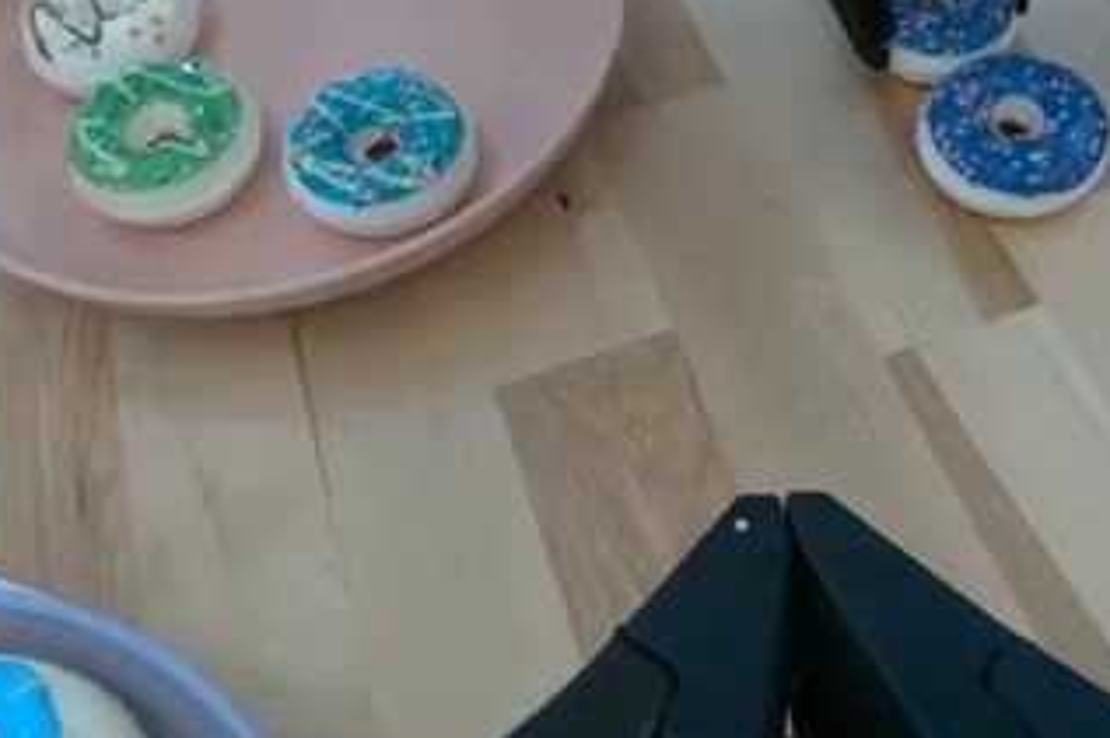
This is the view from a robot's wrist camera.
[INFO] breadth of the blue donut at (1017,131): 5 cm
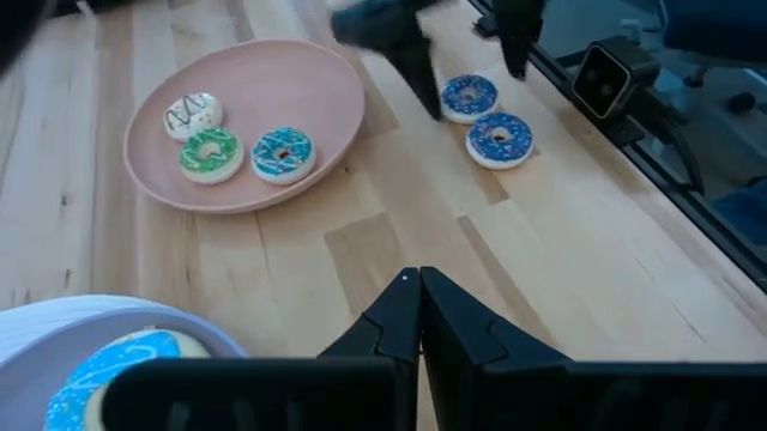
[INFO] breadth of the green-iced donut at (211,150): 5 cm
